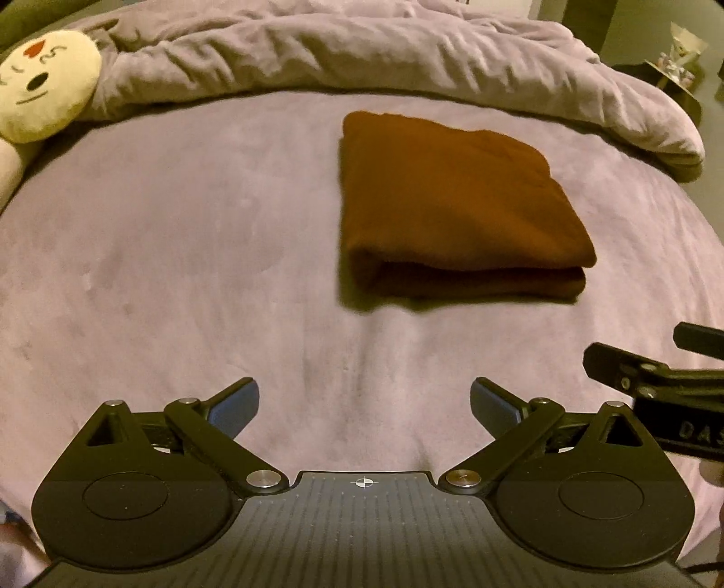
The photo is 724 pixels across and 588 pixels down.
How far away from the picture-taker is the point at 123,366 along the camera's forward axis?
210 millimetres

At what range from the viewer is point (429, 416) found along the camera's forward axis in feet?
0.690

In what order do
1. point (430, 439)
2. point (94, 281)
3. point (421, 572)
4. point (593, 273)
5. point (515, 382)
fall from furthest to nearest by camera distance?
1. point (593, 273)
2. point (94, 281)
3. point (515, 382)
4. point (430, 439)
5. point (421, 572)

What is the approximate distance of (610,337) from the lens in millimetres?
249

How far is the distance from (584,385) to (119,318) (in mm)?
386

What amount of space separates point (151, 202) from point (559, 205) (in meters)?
0.419

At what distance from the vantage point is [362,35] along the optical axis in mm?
420

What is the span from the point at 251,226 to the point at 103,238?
0.572 ft

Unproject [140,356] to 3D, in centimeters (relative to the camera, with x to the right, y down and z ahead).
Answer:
(-17.1, 4.4, 21.7)

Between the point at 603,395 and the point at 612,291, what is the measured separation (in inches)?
4.96

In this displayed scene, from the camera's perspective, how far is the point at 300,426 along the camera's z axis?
20.3 cm

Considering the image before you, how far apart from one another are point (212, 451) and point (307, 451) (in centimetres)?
13.7

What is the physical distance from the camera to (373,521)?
0.166ft

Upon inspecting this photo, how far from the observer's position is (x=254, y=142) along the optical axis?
387 mm

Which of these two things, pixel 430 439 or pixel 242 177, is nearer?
pixel 430 439

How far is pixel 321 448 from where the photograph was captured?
19.5 cm

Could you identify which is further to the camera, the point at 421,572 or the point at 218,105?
the point at 218,105

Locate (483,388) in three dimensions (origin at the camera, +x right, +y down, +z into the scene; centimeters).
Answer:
(4.7, 3.5, 12.3)

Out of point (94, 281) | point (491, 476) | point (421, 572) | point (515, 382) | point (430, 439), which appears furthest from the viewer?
point (94, 281)

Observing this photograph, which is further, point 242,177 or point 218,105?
point 218,105

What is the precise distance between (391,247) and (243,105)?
414mm

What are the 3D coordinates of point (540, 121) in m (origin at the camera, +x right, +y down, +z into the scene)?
(0.327, -0.329, 0.496)

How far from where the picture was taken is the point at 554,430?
81mm
